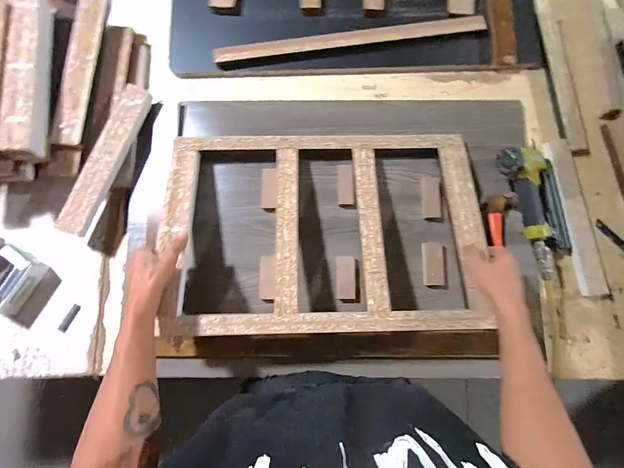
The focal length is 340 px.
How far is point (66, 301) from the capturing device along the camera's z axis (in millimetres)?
646

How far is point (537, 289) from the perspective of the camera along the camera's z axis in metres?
0.64

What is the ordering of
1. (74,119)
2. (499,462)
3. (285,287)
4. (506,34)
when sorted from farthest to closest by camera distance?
(506,34)
(74,119)
(285,287)
(499,462)

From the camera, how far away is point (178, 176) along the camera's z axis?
0.62m

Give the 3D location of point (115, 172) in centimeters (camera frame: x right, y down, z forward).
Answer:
(-37.5, -11.8, 64.3)

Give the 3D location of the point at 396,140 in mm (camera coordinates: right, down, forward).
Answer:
(164, -181, 653)

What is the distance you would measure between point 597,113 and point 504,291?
19.60 inches

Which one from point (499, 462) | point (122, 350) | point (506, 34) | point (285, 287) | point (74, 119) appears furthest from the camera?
point (506, 34)

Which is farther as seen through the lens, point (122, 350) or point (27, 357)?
point (27, 357)

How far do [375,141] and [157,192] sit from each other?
0.44 metres

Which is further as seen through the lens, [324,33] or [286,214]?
[324,33]

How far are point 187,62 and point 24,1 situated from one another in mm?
271

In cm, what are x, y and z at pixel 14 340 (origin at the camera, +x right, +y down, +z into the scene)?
(-55.9, 20.1, 63.2)

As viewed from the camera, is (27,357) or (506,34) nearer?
(27,357)

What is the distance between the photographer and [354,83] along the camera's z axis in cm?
71.9

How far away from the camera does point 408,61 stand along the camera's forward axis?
71.4 centimetres

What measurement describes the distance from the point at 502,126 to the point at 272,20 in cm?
52.4

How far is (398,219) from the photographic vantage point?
677 millimetres

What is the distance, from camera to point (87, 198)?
61.1cm

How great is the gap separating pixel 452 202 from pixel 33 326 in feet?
2.68

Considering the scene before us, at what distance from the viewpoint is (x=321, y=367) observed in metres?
0.63

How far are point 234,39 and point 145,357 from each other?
2.110 ft

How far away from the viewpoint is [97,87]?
0.64 m
